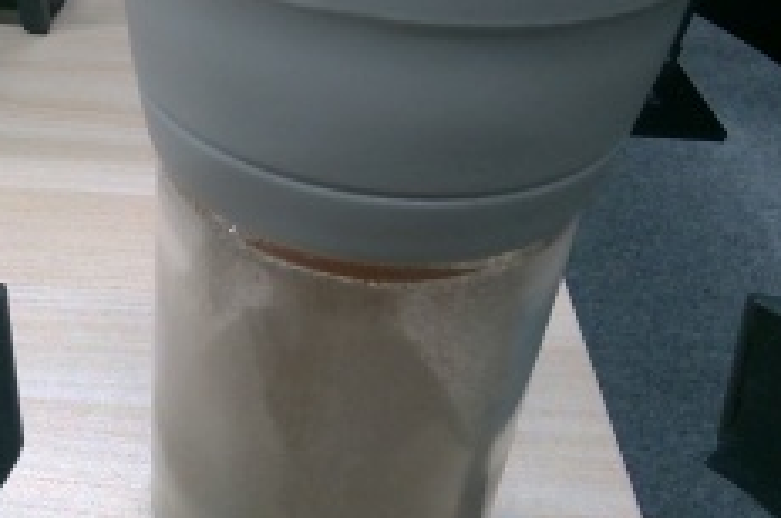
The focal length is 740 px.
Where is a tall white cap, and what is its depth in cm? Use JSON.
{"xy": [405, 15], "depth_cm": 5.0}
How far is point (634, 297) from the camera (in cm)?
97.8
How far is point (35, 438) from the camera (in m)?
0.16
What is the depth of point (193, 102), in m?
0.06
